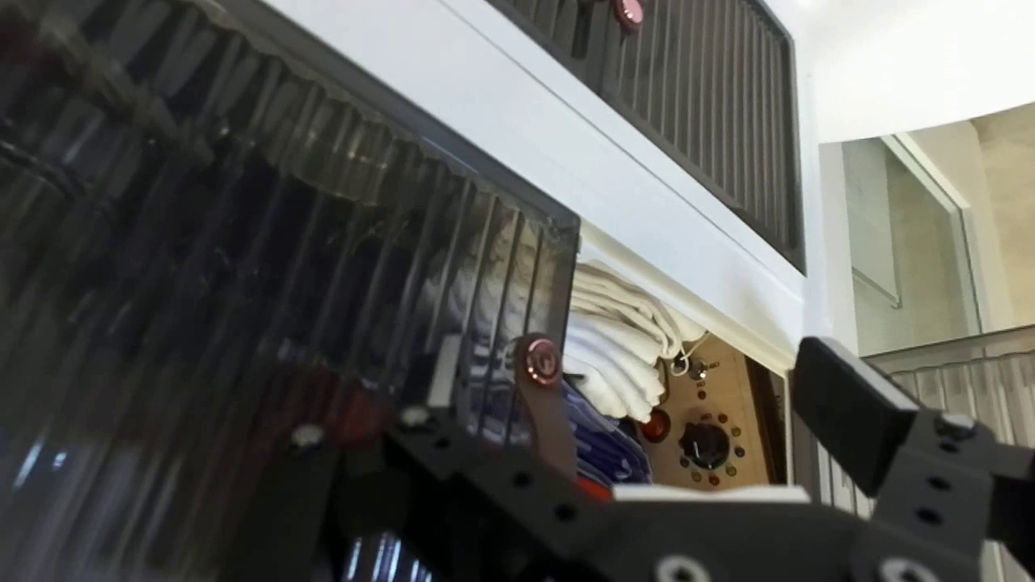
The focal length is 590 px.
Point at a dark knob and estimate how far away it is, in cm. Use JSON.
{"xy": [706, 441], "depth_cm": 38.0}
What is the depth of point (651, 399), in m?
0.35
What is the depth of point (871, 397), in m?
0.13
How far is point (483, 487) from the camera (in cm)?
8.9
